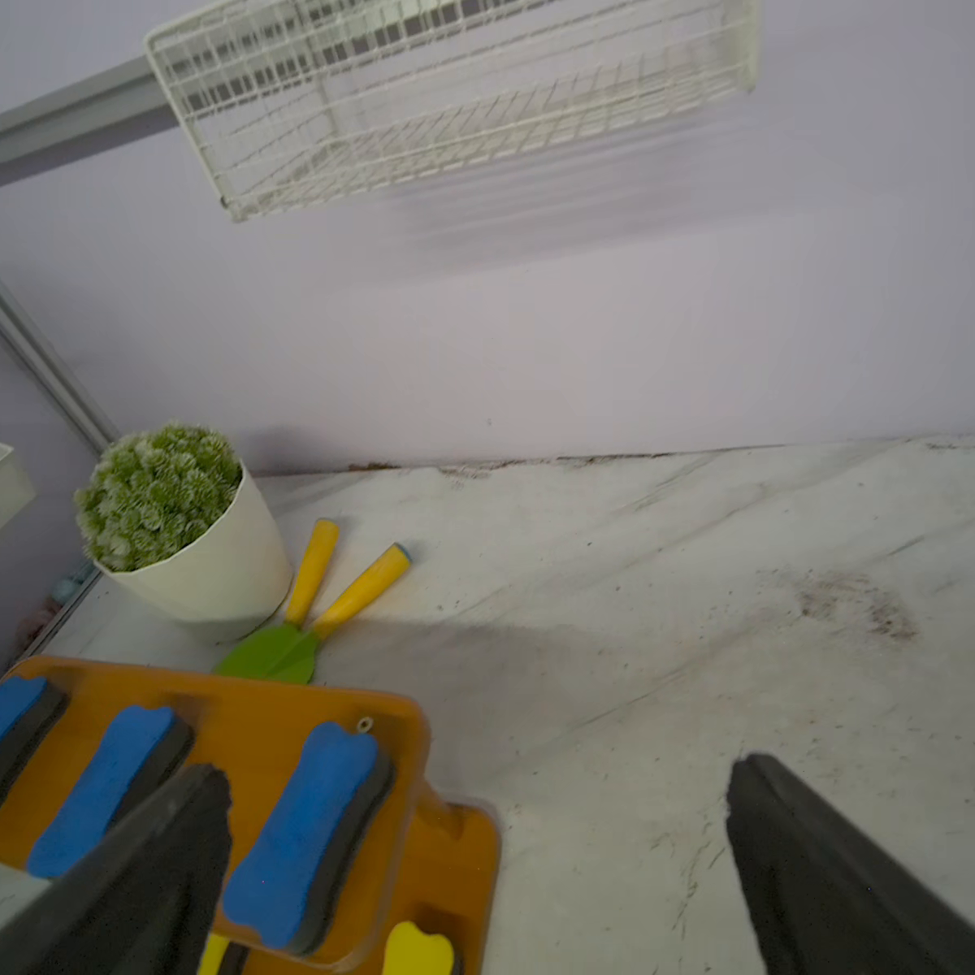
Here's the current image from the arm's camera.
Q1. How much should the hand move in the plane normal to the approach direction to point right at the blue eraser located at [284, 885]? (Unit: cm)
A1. It's 7.1 centimeters left and 12.7 centimeters down in the gripper's frame.

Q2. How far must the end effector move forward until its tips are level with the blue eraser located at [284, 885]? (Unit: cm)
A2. Roughly 5.4 centimeters.

